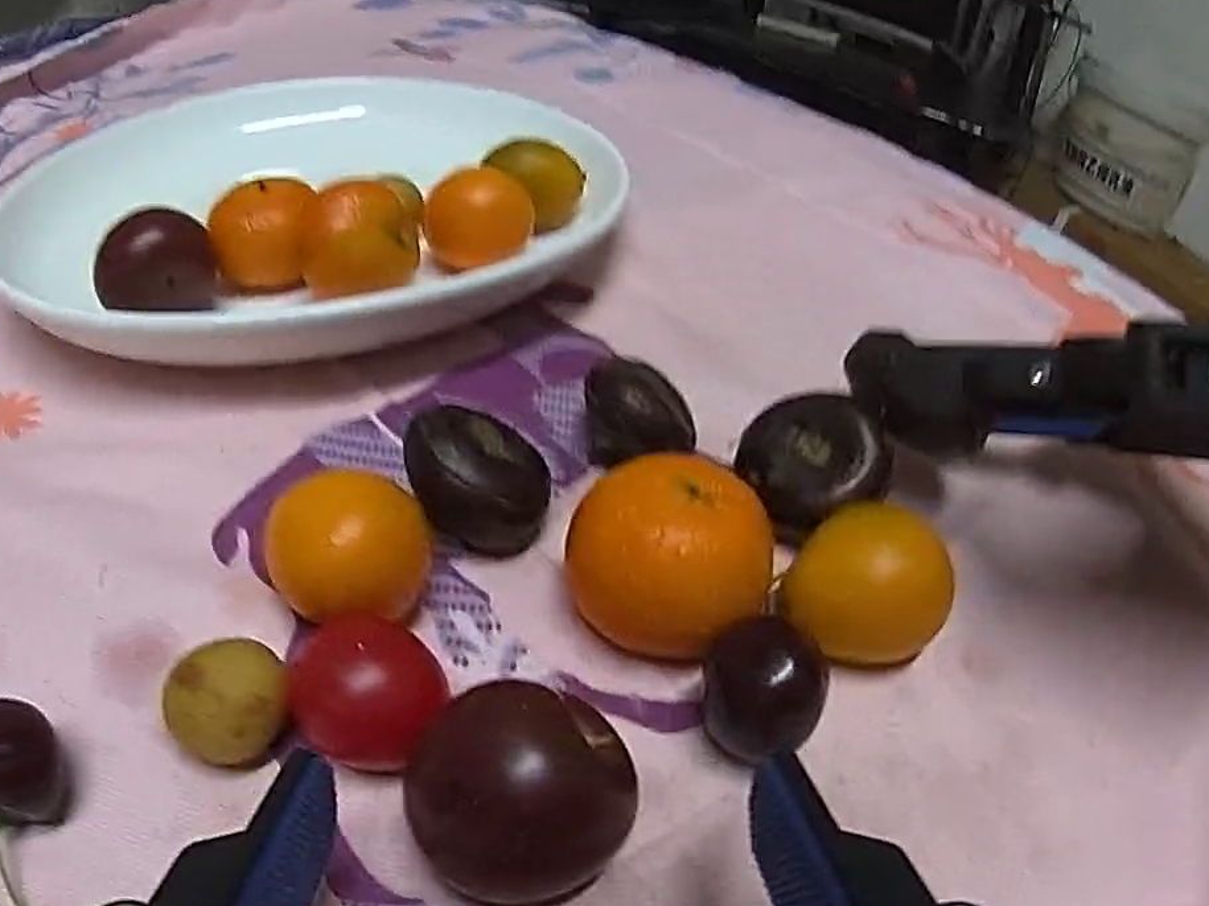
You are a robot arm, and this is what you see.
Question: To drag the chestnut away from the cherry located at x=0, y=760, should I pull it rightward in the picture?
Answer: yes

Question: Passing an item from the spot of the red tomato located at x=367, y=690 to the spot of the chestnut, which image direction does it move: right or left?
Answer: right

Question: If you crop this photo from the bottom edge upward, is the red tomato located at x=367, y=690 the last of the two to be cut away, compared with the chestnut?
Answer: no

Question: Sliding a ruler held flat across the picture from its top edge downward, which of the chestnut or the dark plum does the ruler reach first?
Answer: the chestnut

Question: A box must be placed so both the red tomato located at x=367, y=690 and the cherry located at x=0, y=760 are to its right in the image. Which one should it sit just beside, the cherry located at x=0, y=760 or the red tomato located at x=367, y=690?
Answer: the cherry

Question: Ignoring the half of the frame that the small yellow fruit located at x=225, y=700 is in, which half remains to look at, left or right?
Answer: right

